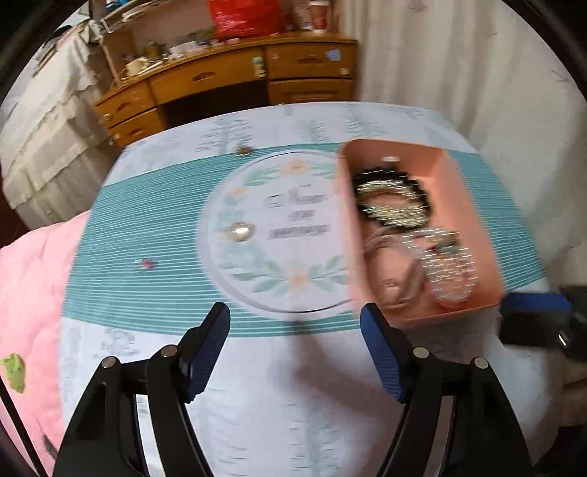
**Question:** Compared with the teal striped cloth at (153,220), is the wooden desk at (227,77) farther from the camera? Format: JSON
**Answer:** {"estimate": true}

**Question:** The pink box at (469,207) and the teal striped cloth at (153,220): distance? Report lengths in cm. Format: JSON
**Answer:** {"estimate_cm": 33.9}

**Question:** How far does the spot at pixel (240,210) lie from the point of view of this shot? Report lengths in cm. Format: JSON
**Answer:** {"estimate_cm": 22.7}

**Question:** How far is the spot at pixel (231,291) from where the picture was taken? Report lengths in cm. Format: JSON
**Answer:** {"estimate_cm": 18.4}

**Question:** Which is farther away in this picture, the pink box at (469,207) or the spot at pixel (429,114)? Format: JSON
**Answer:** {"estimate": "spot at pixel (429,114)"}

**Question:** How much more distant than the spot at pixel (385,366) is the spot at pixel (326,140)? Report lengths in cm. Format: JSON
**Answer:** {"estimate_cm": 20.2}

